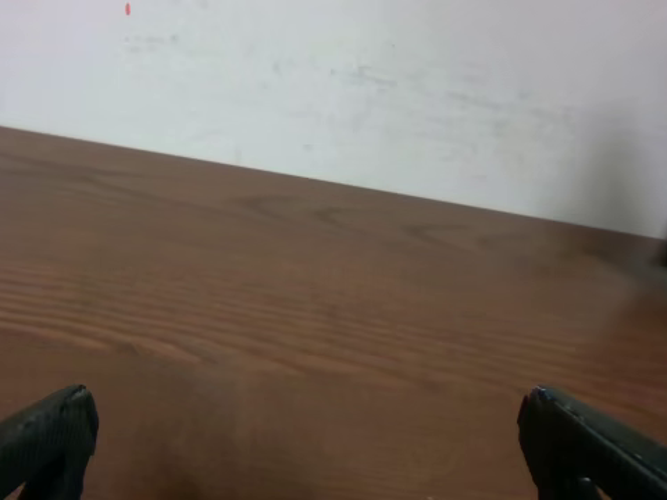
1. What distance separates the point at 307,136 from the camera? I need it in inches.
About 22.1 inches.
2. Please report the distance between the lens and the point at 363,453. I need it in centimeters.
27.5 centimeters.
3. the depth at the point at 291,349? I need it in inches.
Looks like 13.2 inches.
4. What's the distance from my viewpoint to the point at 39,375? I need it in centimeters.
Roughly 26.7 centimeters.
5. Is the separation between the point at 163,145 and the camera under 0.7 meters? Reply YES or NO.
YES
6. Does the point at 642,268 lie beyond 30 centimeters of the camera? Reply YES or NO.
YES
